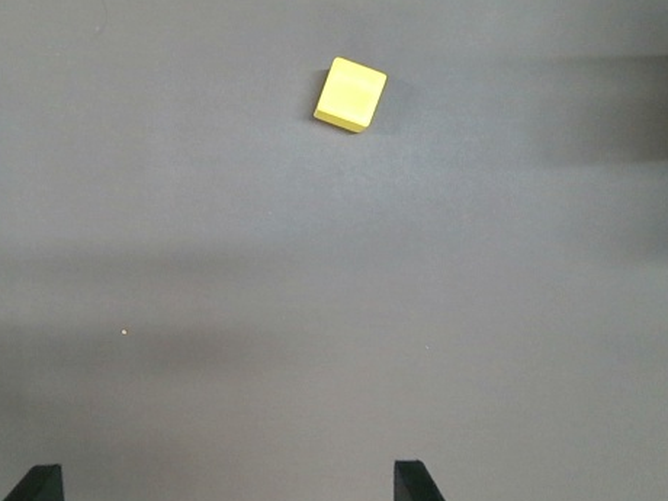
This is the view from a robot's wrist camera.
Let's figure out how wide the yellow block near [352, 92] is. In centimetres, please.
5.1 cm.
